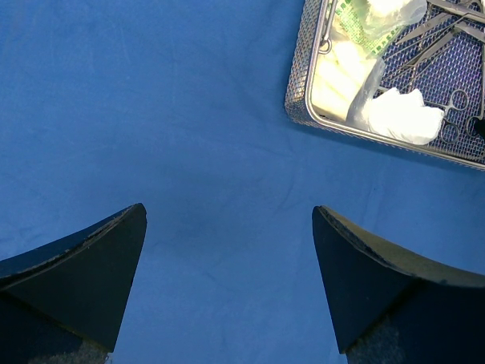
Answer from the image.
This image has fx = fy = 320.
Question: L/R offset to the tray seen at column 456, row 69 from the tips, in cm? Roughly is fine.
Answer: right 28

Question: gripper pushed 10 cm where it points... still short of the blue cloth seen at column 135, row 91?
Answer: Yep.

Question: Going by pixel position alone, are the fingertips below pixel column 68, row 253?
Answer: Nope.

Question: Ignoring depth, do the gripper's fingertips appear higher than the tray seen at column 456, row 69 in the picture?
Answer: Nope.

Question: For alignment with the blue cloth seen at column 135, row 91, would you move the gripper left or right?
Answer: left

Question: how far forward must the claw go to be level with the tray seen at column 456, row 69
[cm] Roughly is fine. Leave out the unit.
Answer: 29

